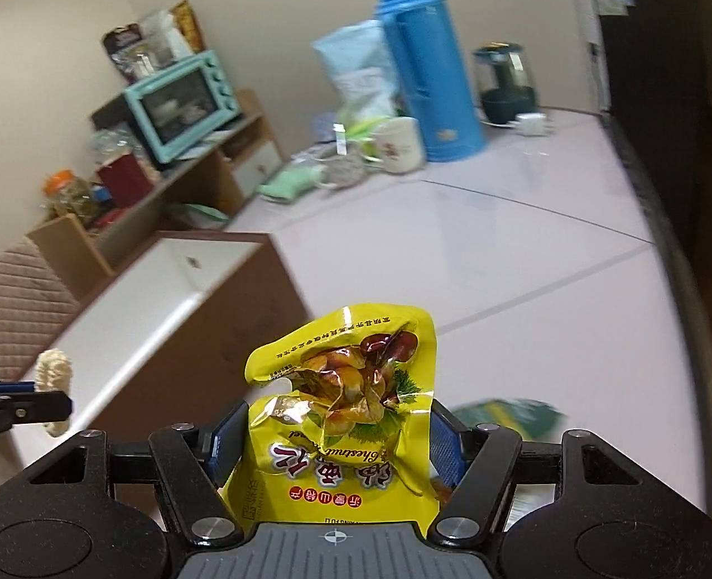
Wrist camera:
[INFO] the surface at x=256, y=6 distance from viewpoint: 1207 millimeters
[INFO] Distance (the surface at x=258, y=13, the surface at x=386, y=171): 996 millimeters
[INFO] depth to the surface at x=258, y=13: 1223 millimeters
[INFO] farther-by the surface at x=184, y=184 vs the surface at x=386, y=171: 677 millimeters
[INFO] the surface at x=54, y=183 camera range: 992 millimeters
[INFO] the surface at x=411, y=330 z distance from camera: 122 millimeters
[INFO] the surface at x=483, y=137 depth (from camera): 718 millimeters
